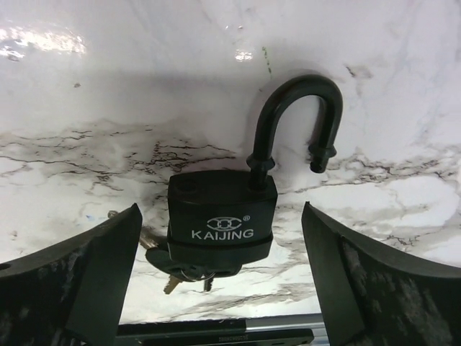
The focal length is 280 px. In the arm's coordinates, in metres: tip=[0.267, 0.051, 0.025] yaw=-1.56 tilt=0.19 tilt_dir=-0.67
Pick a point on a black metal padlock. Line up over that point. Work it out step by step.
Black metal padlock: at (220, 228)
Going straight down, the gripper lands at: (220, 211)
Offset right in the picture ≈ -0.001 m
Offset up in the picture ≈ 0.001 m
Picture right, in the arm's axes = (cos(yaw), sin(yaw)) = (cos(-1.56), sin(-1.56)) = (0.011, -1.000)
Picture up, in the arm's axes = (-sin(yaw), cos(yaw)) = (1.000, 0.011)
Move = offset right × picture right + offset up × picture up = -0.001 × (0.011, -1.000) + 0.001 × (1.000, 0.011) = (0.001, 0.001) m
Target = tip + move = (0.267, 0.051) + (0.001, 0.001) = (0.268, 0.052) m
Length of the move = √(0.001² + 0.001²) = 0.001 m
Lined up before moving (within 0.02 m)? 0.001 < 0.02, so yes
